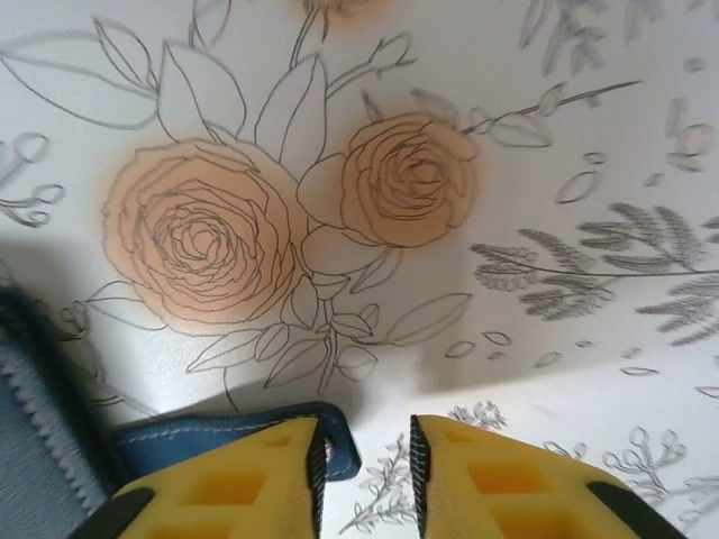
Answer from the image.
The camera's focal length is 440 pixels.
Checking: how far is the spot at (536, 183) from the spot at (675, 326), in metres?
0.051 metres.
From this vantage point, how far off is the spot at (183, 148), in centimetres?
8.0 centimetres.
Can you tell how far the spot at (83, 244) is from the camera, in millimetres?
85 millimetres.
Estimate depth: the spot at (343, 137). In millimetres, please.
81 millimetres.
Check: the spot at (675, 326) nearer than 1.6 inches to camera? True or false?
False.
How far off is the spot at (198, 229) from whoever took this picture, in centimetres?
8.5 centimetres.
